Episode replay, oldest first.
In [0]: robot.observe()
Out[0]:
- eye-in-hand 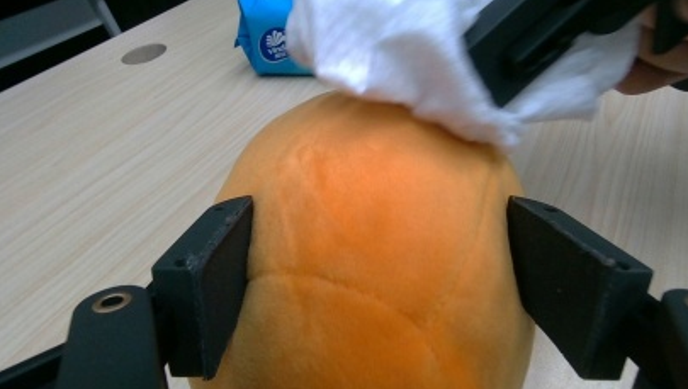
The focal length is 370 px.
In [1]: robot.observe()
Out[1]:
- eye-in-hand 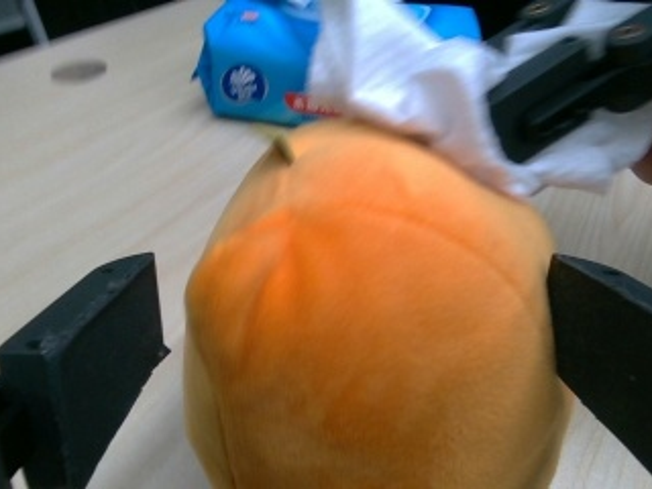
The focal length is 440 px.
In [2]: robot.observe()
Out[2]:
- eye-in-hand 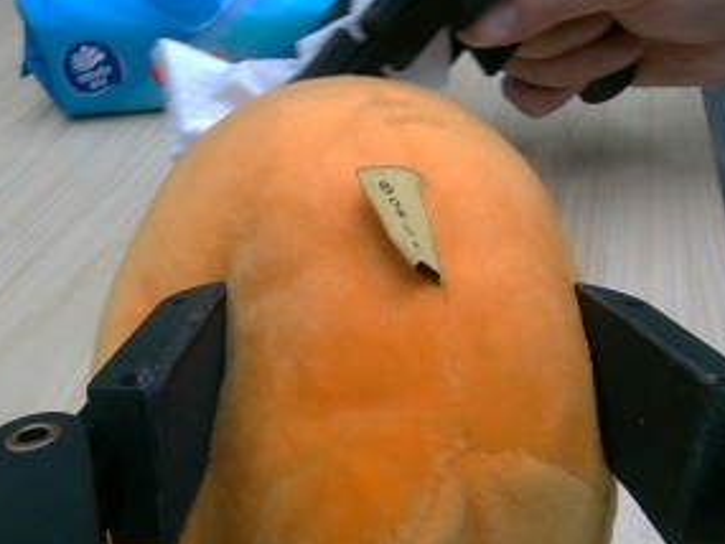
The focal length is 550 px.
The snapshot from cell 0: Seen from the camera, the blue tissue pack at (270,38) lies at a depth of 309 mm.
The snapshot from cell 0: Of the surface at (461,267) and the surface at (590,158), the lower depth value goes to the surface at (461,267).
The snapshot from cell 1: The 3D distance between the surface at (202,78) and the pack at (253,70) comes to 44 mm.
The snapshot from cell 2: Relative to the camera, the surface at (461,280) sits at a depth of 81 mm.
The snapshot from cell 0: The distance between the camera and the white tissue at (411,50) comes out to 82 mm.
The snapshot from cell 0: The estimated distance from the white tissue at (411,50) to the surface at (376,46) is 9 mm.
